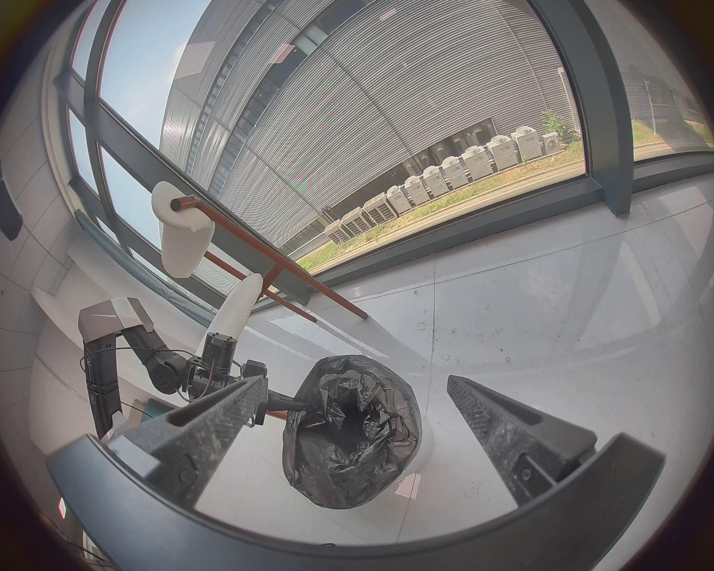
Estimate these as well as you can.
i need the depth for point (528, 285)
About 401 mm.
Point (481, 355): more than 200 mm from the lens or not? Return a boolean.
True
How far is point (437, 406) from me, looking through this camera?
I'd say 405 mm.
